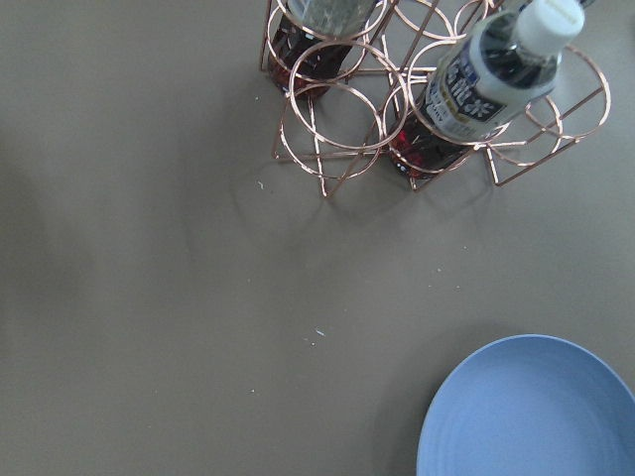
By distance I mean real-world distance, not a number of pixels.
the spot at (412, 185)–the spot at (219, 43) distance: 214 millimeters
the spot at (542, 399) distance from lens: 389 millimeters
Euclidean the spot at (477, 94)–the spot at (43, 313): 344 millimeters
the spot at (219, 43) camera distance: 412 millimeters
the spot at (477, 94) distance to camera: 295 millimeters
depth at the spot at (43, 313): 343 millimeters
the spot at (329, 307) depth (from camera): 381 millimeters
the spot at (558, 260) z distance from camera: 427 millimeters
